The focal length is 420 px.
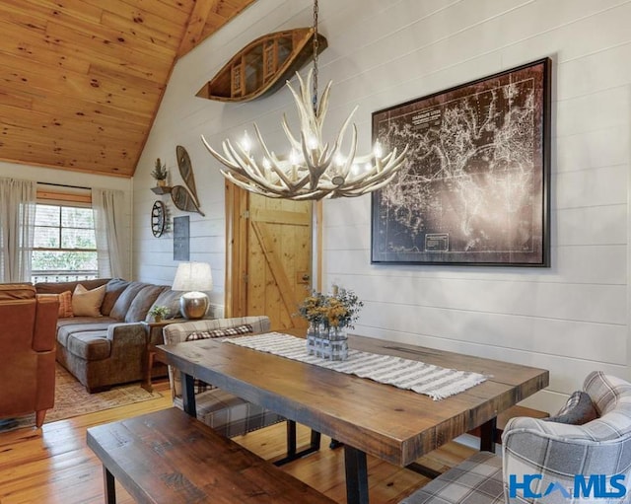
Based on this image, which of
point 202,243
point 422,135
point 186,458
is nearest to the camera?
point 186,458

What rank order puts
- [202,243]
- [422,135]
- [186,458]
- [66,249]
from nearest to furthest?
[186,458]
[422,135]
[202,243]
[66,249]

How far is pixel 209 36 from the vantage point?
476cm

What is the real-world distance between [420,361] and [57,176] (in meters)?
5.96

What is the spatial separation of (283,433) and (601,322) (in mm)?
2117

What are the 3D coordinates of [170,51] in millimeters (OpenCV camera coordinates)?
(-1805, -2485, 5203)

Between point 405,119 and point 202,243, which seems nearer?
point 405,119

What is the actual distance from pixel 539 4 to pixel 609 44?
1.46 feet

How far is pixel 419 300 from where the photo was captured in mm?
2711

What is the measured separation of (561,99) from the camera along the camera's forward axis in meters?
2.10

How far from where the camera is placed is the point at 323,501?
57.0 inches

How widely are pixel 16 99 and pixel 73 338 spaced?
301 centimetres

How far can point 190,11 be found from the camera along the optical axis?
478cm

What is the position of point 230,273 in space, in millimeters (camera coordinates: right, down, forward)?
(-862, 219, 4234)

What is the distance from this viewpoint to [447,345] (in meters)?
2.54

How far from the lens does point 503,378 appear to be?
1.72 m

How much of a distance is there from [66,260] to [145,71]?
2.89 meters

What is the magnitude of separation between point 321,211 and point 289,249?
1.41 meters

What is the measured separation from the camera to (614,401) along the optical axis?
3.79 ft

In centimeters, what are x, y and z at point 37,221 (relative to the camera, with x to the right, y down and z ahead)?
(-384, -42, 580)

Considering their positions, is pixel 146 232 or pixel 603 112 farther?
pixel 146 232

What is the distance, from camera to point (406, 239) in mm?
2742
